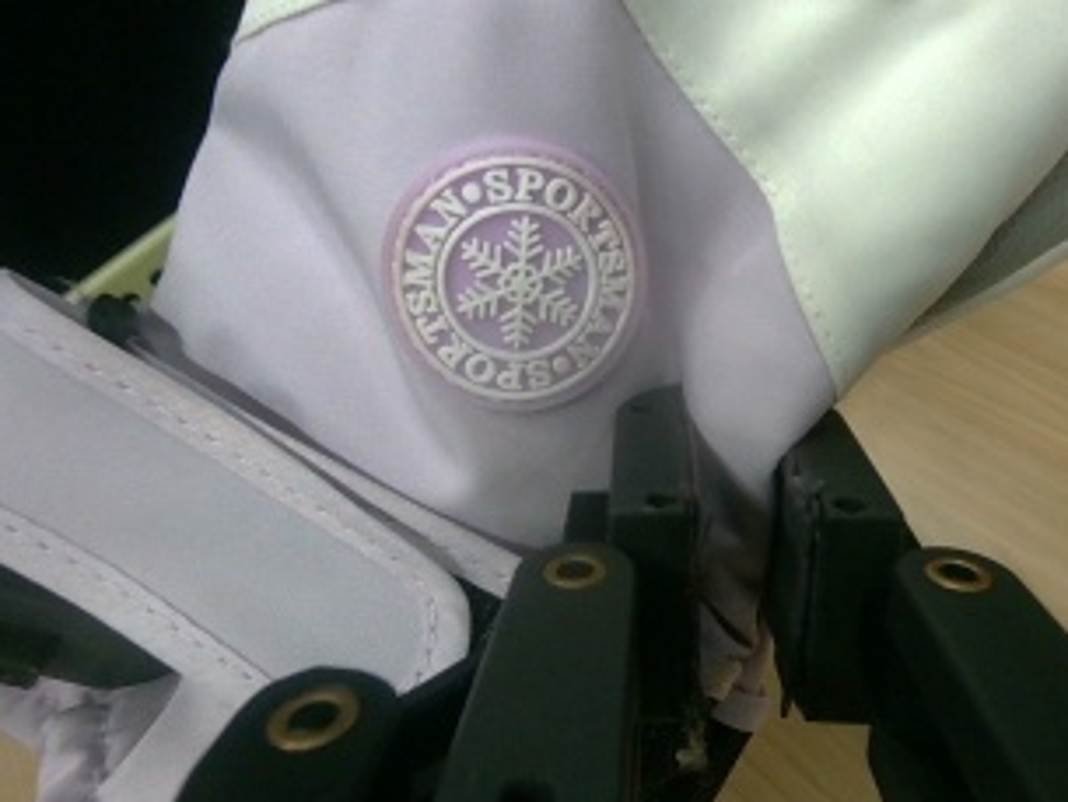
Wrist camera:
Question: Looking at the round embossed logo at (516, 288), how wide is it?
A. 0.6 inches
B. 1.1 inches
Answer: B.

